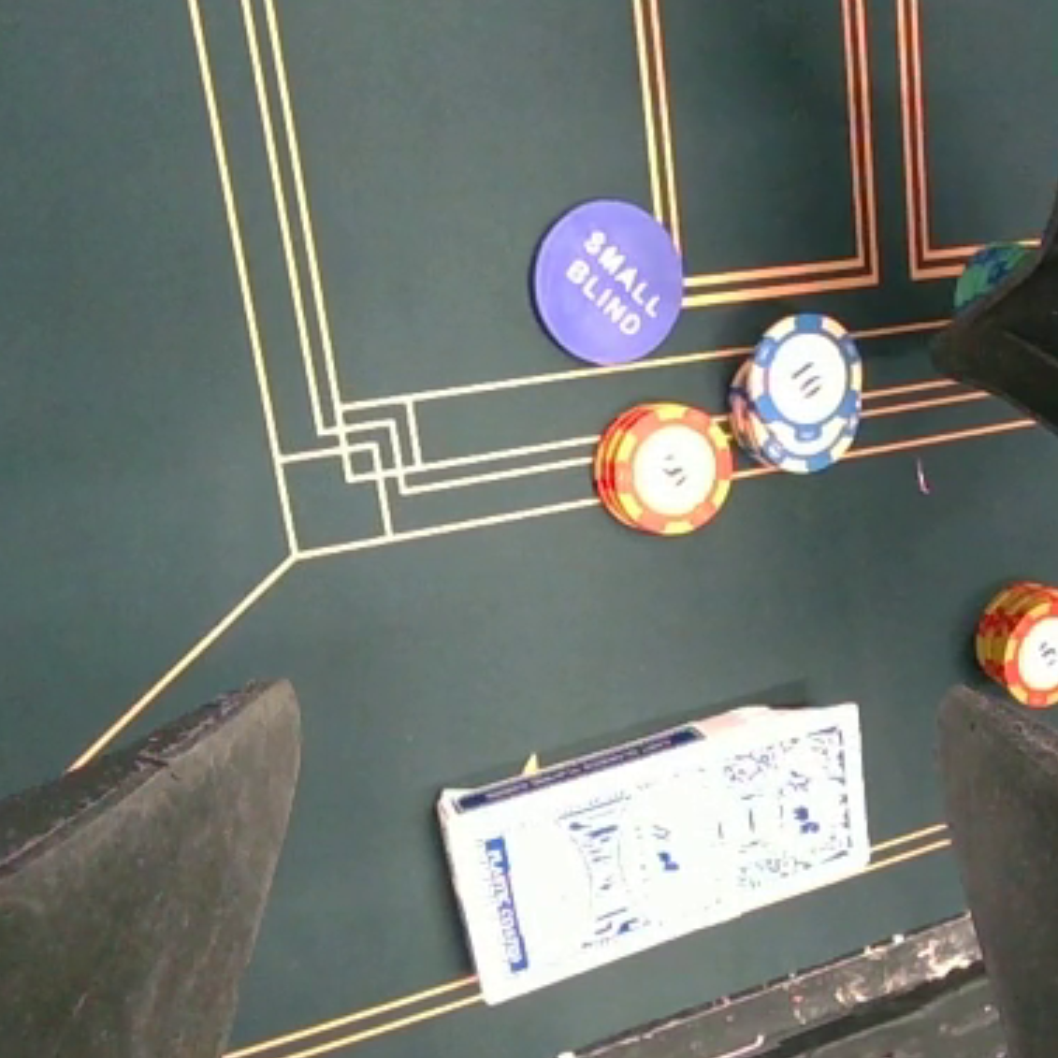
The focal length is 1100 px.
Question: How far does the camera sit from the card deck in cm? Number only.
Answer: 36

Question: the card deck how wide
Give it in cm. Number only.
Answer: 7

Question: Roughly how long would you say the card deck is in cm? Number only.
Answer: 14

